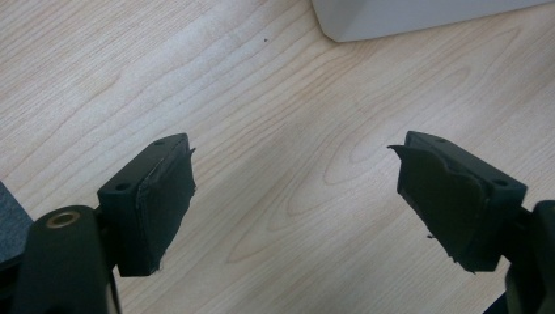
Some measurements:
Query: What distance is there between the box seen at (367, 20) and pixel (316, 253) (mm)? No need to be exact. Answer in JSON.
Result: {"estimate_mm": 140}
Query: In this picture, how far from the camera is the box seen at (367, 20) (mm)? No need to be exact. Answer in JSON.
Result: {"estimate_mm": 155}
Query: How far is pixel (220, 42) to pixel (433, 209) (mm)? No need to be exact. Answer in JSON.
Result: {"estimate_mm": 154}
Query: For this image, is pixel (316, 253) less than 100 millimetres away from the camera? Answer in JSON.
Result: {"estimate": false}
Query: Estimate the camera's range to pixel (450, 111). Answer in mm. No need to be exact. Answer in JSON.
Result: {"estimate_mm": 193}
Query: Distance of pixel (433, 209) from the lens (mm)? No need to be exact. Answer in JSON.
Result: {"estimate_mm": 89}
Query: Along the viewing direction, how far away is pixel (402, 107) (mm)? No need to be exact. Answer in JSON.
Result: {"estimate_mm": 190}
